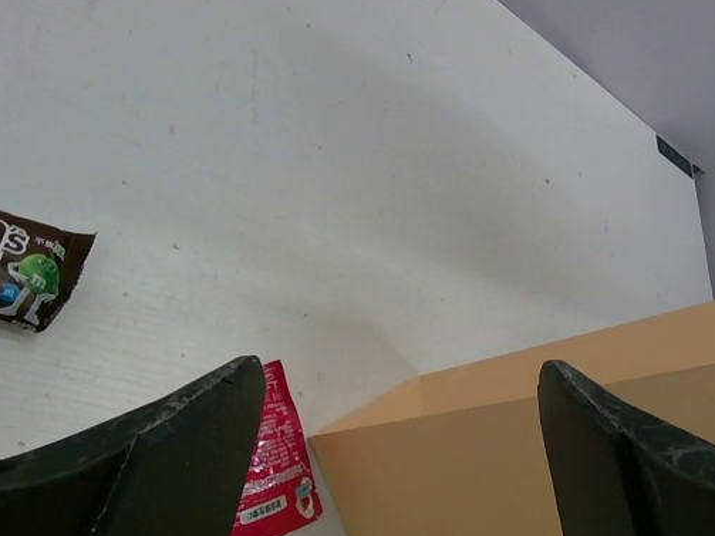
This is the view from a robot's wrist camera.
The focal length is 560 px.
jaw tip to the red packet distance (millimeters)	229
